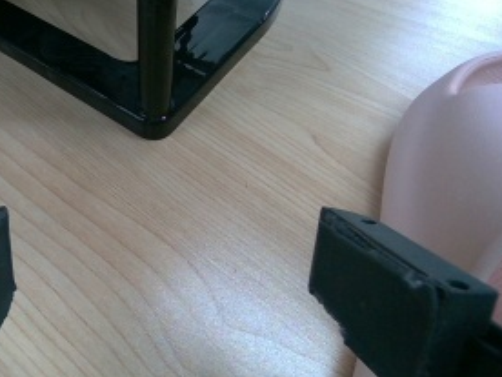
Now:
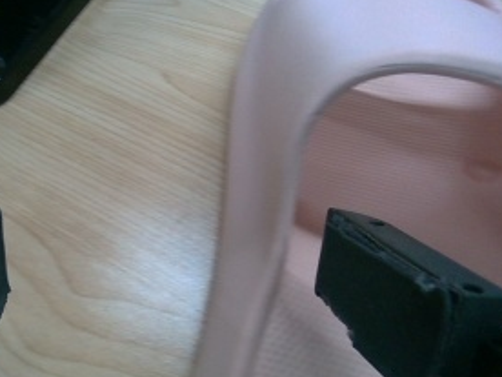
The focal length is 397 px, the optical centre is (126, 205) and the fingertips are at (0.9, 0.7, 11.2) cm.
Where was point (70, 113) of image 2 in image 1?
[224, 157]
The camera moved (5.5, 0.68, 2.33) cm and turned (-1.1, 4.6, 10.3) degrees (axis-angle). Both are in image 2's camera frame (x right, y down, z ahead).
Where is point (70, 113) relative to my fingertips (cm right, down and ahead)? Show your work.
In image 1: (224, 157)
Lens distortion: small
Without the rotation = (224, 157) rotated by (1.1, -4.6, -10.3) degrees = (181, 136)
Shift in x = 181 - 70 = 111 px
Pixels from centre = 181 - 126 = 55 px
Depth = (focal length * move right - pixels from centre * move ahead) / shift = (397 * 5.5 - 55 * 2.33) / 111 = (2183.5 - 128.15) / 111 = 2055.35 / 111 = 18.5 cm
Right of the camera = (x - centre x) * depth / focal length = (70 - 126) * 18.5 / 397 = -2.6 cm
Down from the camera = (y - centre y) * depth / focal length = (113 - 205) * 18.5 / 397 = -4.3 cm
Offset = (right, down, depth) - fingertips = (-2.6, -4.3, 18.5) - (0.9, 0.7, 11.2) = (-3.5, -5.0, 7.3) cm
Would the fingertips close on that exact spot? no
